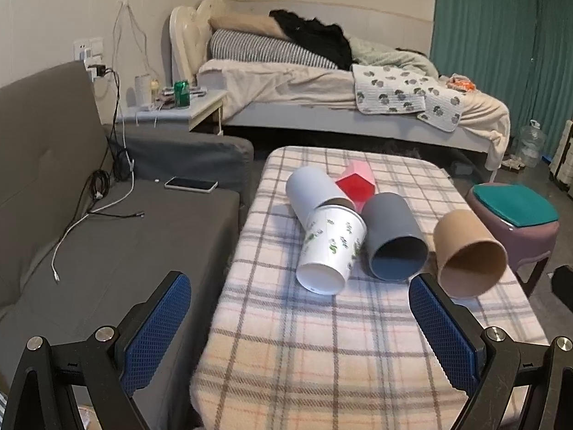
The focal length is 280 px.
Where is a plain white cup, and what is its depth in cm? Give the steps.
Pixel: (314, 192)
Endpoints: (290, 204), (334, 182)
Span in pixels = sqrt((334 - 290)**2 + (204 - 182)**2) = 49 px
True span ~ 6.6 cm
Distance from the camera = focal length * true span / span in pixels = 280 * 6.6 / 49 = 37.7 cm
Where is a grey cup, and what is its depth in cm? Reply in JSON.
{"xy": [393, 237], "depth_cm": 28.0}
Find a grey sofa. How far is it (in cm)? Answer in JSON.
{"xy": [57, 226], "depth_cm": 55.1}
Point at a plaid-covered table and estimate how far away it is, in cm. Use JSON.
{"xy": [332, 364], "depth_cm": 21.9}
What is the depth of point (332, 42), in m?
1.552
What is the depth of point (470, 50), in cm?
247.3
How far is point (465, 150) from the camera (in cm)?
191.4
